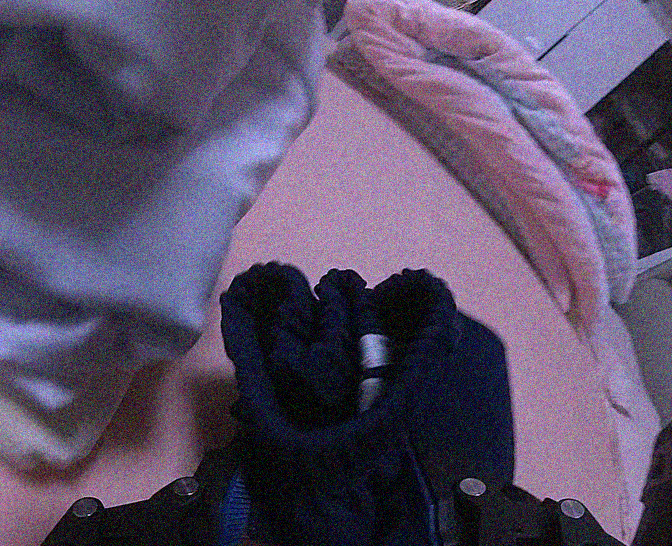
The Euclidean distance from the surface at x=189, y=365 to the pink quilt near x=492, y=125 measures 68 centimetres.
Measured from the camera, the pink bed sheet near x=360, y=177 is 41 centimetres away.
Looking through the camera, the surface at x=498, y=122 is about 60 centimetres away.
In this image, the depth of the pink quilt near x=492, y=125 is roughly 61 centimetres.
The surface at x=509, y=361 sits 37 centimetres from the camera.
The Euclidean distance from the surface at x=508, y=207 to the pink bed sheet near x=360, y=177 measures 46 centimetres.
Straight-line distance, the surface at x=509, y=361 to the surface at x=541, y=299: 33 centimetres.
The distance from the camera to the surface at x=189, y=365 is 15 centimetres.
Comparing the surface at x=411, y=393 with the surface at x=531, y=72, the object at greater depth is the surface at x=531, y=72.
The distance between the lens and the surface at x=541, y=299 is 62 centimetres.
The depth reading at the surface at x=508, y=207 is 71 centimetres.
